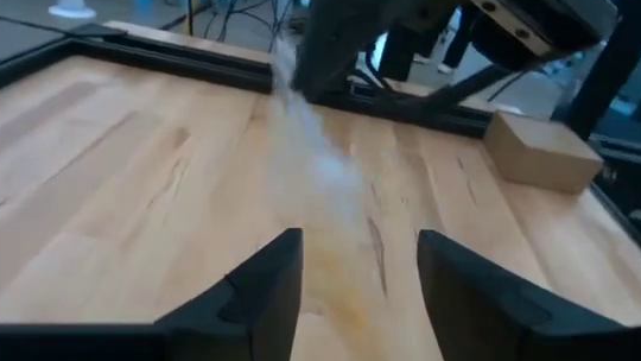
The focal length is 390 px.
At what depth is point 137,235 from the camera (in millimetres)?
293

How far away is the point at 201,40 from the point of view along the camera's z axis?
662 millimetres

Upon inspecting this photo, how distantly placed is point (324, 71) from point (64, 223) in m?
0.254

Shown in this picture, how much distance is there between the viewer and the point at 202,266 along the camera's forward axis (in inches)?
11.05

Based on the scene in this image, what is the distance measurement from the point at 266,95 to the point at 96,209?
0.978 ft

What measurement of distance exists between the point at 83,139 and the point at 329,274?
10.97 inches

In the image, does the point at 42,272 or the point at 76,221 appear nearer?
the point at 42,272

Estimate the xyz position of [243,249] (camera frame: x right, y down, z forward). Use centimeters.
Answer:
(-6.0, 5.4, 30.1)

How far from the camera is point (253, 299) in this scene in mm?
65

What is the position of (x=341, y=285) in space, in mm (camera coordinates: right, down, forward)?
(16, 79, 290)

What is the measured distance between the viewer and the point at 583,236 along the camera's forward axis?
0.404 m

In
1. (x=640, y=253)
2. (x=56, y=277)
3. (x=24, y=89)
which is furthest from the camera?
(x=24, y=89)

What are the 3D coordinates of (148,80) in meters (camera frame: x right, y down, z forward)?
(-0.229, -0.134, 0.516)

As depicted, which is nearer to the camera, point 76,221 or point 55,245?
point 55,245

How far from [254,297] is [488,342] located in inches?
1.67

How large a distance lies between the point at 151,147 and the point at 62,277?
0.556 feet

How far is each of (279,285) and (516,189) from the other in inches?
18.09

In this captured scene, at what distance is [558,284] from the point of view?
13.18 inches

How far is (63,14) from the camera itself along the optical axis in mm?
2698

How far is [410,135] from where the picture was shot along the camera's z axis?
20.84 inches

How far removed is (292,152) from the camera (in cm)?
43.4

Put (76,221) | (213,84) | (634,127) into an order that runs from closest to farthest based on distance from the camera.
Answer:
(76,221) < (213,84) < (634,127)

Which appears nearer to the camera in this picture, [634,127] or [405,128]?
[405,128]
